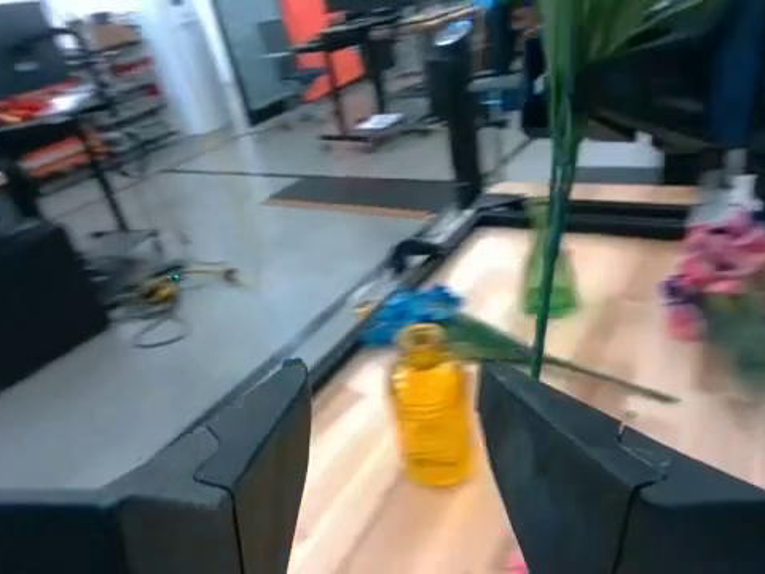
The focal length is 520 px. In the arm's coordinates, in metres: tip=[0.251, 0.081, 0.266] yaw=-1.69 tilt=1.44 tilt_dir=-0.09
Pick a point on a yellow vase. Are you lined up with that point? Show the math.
Yellow vase: pixel (431, 397)
Where the gripper would land if lowered straight down: below the picture
Gap right in the picture ≈ 0.016 m
Gap up in the picture ≈ 0.214 m
Picture right, in the arm's axes = (cos(yaw), sin(yaw)) = (cos(-1.69), sin(-1.69)) = (-0.119, -0.993)
Picture up, in the arm's axes = (-sin(yaw), cos(yaw)) = (0.993, -0.119)
Move = gap right × picture right + gap up × picture up = 0.016 × (-0.119, -0.993) + 0.214 × (0.993, -0.119) = (0.211, -0.041) m
Goal = tip + move = (0.251, 0.081) + (0.211, -0.041) = (0.462, 0.040) m
Length of the move = √(0.211² + (-0.041)²) = 0.215 m
Lined up (within 0.02 m)? 0.215 ≥ 0.02, so no
